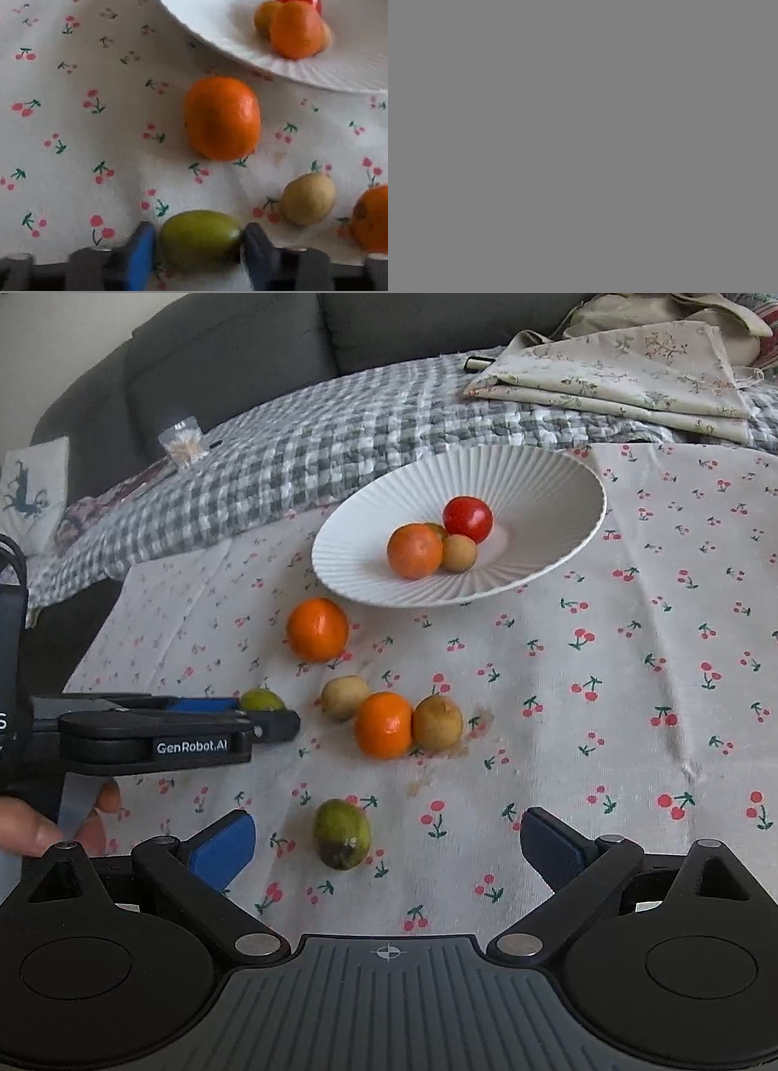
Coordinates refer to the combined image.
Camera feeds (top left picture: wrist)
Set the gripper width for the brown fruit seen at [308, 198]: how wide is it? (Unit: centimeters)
Probably around 3 centimeters.

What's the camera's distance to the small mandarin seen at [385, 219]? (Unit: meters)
0.16 meters or so.

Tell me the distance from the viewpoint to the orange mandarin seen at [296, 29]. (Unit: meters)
0.22 meters, roughly.

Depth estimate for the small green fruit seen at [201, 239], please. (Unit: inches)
The small green fruit seen at [201, 239] sits about 6 inches away.

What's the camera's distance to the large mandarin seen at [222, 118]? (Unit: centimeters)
Looks like 18 centimeters.

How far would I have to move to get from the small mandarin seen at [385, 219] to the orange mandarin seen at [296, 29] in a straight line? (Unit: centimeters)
roughly 12 centimeters

